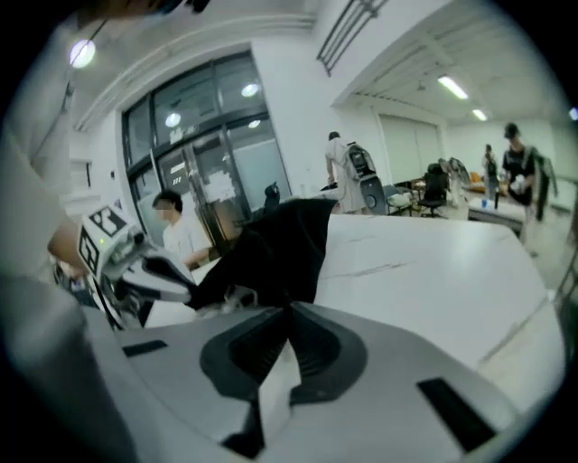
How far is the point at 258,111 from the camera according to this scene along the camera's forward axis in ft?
6.788

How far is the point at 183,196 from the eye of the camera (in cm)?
229.4

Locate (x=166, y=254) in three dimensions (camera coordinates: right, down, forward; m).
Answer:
(-0.206, 0.035, 0.180)

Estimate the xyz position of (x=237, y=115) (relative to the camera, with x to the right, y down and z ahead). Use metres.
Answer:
(-0.996, -2.260, 2.021)

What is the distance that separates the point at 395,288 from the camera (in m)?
0.153

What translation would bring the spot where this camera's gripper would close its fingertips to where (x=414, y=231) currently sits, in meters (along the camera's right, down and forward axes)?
(0.303, -0.059, 0.150)

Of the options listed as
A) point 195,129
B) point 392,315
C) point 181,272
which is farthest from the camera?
point 195,129

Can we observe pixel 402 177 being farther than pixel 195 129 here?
Yes

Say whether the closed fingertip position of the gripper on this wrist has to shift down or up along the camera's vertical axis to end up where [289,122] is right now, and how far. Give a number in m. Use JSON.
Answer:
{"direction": "up", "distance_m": 2.051}

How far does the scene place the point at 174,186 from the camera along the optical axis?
2.196 m

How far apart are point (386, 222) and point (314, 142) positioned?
2485mm

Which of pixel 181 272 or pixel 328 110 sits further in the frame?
pixel 328 110

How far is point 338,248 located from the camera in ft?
1.007

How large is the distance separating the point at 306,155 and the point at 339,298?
2580 mm

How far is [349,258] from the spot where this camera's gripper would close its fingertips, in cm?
19.5

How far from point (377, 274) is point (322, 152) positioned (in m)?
2.654

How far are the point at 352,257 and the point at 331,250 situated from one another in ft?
0.194

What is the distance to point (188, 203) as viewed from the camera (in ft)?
7.700

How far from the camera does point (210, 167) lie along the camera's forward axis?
7.492 ft

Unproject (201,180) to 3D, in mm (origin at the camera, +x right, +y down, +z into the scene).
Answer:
(-1728, -1044, 2296)

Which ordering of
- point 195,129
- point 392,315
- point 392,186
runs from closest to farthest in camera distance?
point 392,315
point 195,129
point 392,186

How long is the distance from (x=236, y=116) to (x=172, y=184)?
183.5cm

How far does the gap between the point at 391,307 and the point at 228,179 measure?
2.872 metres

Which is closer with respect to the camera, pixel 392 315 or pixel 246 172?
pixel 392 315

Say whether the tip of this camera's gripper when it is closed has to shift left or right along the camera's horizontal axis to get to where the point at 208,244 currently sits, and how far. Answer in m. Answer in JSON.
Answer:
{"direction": "left", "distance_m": 0.660}

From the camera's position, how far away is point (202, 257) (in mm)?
978

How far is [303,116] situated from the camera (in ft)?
6.677
